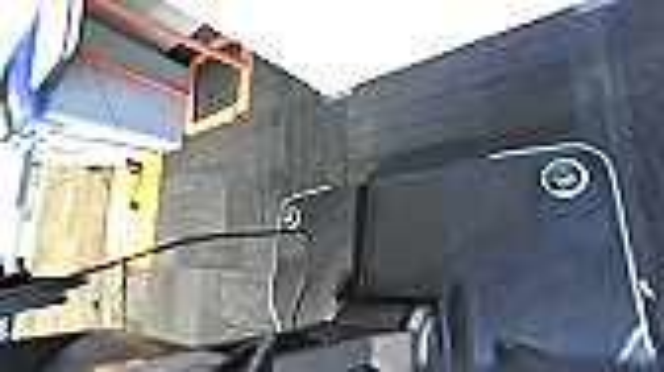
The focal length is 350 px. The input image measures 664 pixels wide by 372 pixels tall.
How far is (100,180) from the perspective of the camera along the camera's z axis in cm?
242.8

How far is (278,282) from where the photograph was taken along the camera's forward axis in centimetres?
80.2

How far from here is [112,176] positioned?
2.277 metres

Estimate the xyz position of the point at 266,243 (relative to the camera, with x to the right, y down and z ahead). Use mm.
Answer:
(-207, 200, 1279)

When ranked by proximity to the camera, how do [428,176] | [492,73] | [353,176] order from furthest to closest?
[353,176] → [492,73] → [428,176]

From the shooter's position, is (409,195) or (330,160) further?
(330,160)

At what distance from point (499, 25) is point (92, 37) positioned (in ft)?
5.166

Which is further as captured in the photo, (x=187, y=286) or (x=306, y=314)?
(x=187, y=286)

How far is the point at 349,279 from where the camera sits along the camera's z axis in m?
0.682

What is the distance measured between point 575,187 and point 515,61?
1.576 ft

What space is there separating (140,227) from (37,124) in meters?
0.731

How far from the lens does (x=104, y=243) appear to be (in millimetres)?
2234

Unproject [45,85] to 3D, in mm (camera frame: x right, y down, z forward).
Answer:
(-1073, -403, 1325)

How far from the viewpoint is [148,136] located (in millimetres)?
1602

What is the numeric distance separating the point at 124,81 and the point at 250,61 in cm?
57.0

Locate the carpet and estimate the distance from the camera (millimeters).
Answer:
[436, 120], 939 millimeters

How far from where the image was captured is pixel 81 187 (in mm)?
2635

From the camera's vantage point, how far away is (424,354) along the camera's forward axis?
476 millimetres
